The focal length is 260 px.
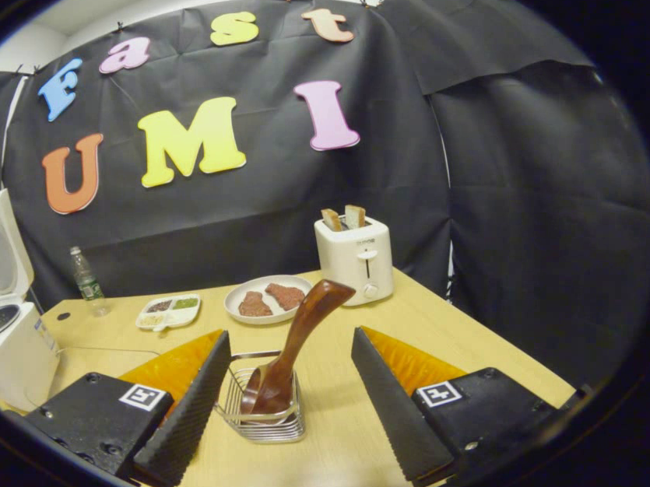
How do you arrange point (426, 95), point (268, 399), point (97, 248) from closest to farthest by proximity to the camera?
point (268, 399) → point (97, 248) → point (426, 95)

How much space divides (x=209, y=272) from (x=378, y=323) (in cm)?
56.5

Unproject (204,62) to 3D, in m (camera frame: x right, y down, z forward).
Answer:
(-0.407, -0.759, 0.594)

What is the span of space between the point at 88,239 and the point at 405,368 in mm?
985

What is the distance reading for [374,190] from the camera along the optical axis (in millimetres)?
842

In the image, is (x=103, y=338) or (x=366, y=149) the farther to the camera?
(x=366, y=149)

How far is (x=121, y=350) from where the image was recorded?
12.83 inches

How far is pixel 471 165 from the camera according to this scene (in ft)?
2.404

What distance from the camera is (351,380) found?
28.9cm

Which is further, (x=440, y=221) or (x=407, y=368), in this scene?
(x=440, y=221)

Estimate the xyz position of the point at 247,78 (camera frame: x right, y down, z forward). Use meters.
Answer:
(-0.244, -0.663, 0.661)

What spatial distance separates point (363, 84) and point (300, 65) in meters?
0.241

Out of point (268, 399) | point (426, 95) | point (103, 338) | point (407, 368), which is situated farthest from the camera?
point (426, 95)

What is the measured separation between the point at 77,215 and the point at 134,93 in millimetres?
557

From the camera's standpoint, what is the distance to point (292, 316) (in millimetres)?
455

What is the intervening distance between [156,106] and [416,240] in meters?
1.110

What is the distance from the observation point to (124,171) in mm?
598

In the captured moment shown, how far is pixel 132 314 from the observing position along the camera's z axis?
48.2 cm

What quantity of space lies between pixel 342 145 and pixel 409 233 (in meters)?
0.434

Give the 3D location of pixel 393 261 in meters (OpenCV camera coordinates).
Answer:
(0.261, 0.075, 0.920)

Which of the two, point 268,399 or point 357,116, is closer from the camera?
point 268,399

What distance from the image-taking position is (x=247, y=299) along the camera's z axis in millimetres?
529

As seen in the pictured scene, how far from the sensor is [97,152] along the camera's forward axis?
1.765 feet
